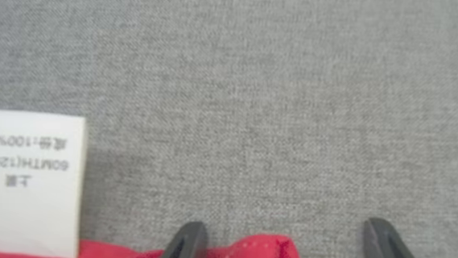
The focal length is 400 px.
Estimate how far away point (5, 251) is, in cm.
9.2
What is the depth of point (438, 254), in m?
0.095
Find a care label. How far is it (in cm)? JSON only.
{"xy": [23, 157], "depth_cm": 8.6}
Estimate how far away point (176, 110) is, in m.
0.115
